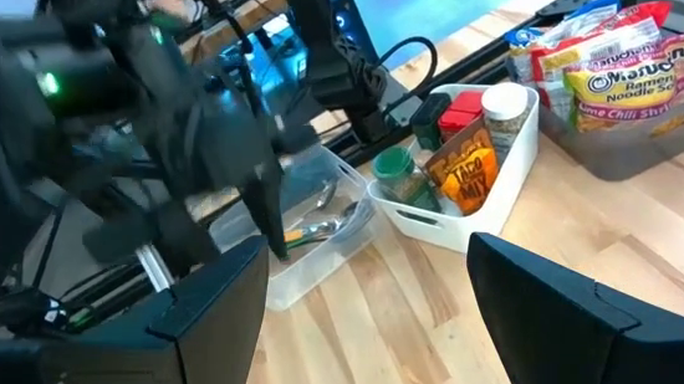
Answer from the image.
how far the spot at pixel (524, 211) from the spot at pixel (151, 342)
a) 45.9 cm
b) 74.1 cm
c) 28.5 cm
a
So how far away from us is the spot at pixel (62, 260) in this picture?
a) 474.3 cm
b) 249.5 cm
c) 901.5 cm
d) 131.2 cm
b
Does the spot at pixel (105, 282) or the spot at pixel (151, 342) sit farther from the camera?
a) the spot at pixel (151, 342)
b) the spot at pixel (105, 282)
b
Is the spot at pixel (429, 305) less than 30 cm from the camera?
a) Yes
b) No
b
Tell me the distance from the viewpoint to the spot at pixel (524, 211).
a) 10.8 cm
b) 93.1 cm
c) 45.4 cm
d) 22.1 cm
c
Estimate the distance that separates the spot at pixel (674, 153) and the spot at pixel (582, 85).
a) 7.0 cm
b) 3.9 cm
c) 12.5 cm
c
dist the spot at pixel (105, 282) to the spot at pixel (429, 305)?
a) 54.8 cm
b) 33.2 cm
a
